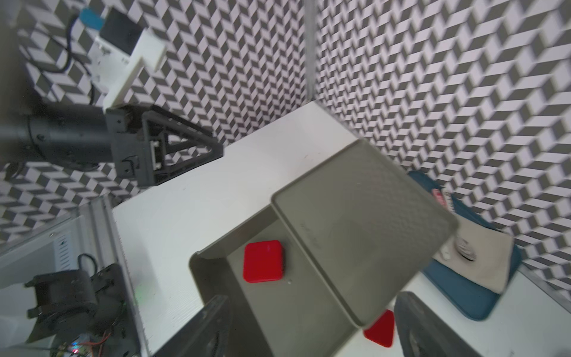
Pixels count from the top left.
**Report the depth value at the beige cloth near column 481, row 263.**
435mm.

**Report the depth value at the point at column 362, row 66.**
533mm.

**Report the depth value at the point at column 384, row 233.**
273mm.

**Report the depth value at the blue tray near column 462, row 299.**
420mm.

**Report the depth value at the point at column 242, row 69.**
595mm.

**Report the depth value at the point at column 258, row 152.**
634mm.

